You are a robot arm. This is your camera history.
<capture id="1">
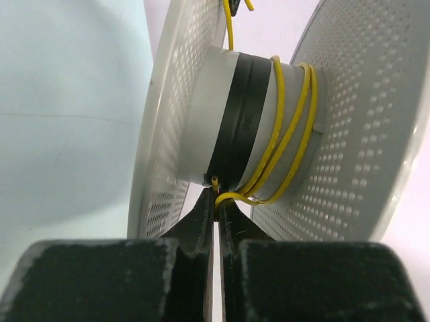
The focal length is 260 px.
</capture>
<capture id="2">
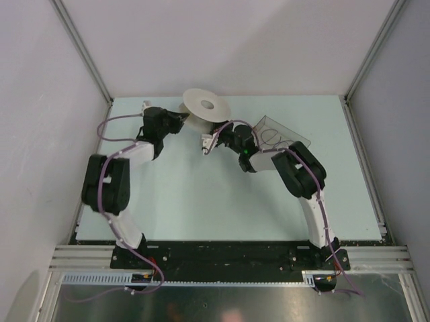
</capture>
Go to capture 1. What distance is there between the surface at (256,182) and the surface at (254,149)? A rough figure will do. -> approx. 18 mm
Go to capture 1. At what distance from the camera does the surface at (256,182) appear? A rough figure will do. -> approx. 139 mm
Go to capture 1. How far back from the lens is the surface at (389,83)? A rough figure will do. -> approx. 92 mm
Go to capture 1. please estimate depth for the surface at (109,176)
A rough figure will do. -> approx. 276 mm
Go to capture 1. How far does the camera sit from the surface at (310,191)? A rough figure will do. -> approx. 126 mm
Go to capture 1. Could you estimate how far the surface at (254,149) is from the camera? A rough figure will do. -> approx. 136 mm
